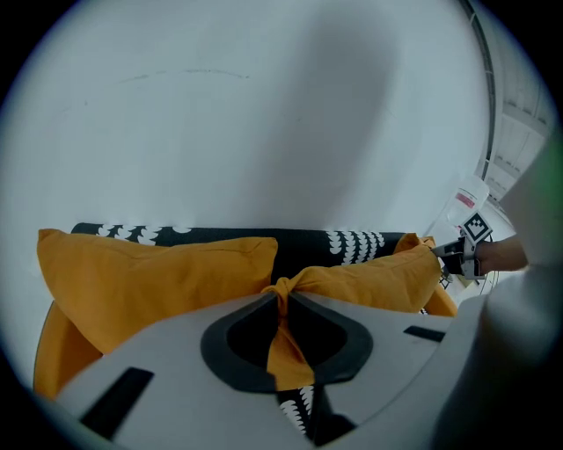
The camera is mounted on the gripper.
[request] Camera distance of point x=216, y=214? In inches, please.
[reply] Looks like 10.3 in.
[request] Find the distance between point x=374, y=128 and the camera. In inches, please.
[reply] Looks like 9.1 in.
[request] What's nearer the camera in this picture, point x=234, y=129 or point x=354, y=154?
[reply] Point x=234, y=129 is nearer the lens.
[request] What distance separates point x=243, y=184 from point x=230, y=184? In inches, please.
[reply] roughly 0.9 in
